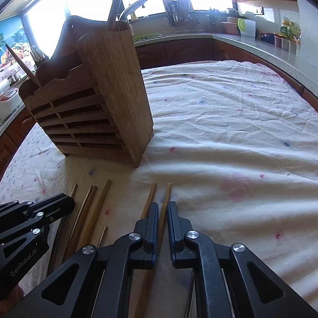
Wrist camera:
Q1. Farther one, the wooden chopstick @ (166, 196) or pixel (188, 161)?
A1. pixel (188, 161)

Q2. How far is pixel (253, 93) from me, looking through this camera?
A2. 0.218 m

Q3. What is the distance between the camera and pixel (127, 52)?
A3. 0.105 m

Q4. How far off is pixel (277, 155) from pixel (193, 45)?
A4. 1.112 m

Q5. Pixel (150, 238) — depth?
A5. 0.073 m

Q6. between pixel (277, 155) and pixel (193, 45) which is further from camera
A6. pixel (193, 45)

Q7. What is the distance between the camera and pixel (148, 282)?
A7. 0.085 m

